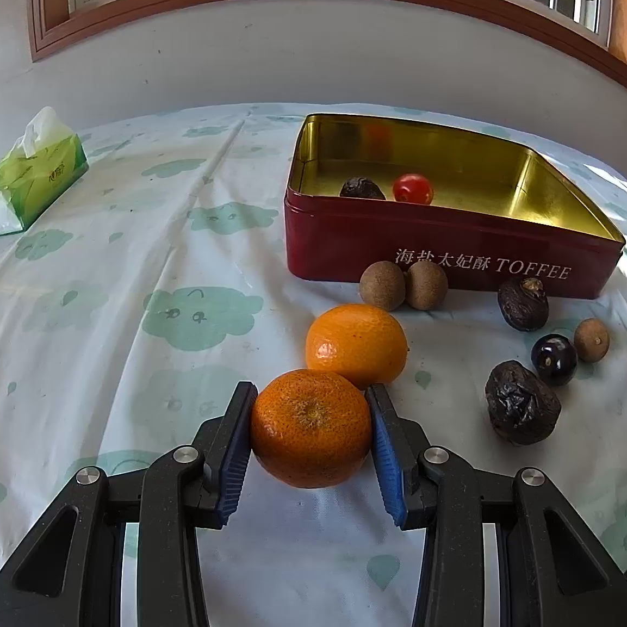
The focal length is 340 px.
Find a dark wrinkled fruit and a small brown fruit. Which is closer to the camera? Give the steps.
Dark wrinkled fruit: at (523, 408), depth ≈ 10.3 cm
Small brown fruit: at (382, 285), depth ≈ 16.0 cm
Depths: 10.3 < 16.0
Closer to the camera: dark wrinkled fruit
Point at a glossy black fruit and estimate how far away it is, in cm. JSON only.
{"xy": [553, 354], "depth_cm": 12.9}
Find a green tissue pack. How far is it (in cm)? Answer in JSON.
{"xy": [46, 160], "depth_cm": 25.3}
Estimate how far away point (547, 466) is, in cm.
10.7
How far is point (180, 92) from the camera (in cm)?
56.6
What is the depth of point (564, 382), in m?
0.127
